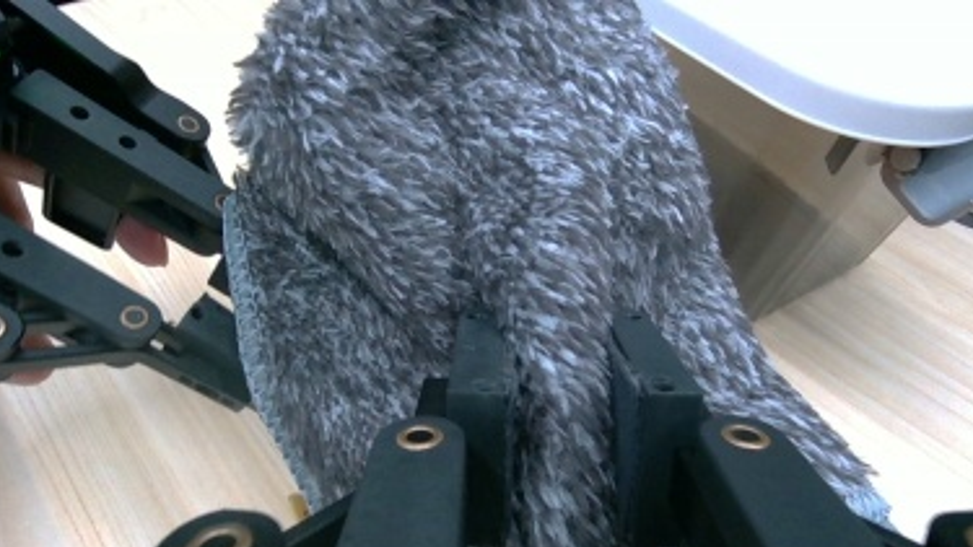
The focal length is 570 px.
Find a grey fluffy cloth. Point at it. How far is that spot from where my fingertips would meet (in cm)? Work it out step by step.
Where the fingertips would meet: pixel (544, 343), depth ~ 11.2 cm
Grey fluffy cloth: pixel (465, 138), depth ~ 9.9 cm
Forward = object depth - fingertip depth = 9.9 - 11.2 = -1.3 cm
Right of the fingertips ~ -1.5 cm
Down from the fingertips ~ -3.7 cm
Distance = sqrt(forward**2 + right**2 + down**2) = sqrt((-1.3)**2 + (-1.5)**2 + (-3.7)**2) = 4.2 cm
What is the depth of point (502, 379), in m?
0.077
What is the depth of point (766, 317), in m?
0.266
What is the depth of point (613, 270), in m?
0.095
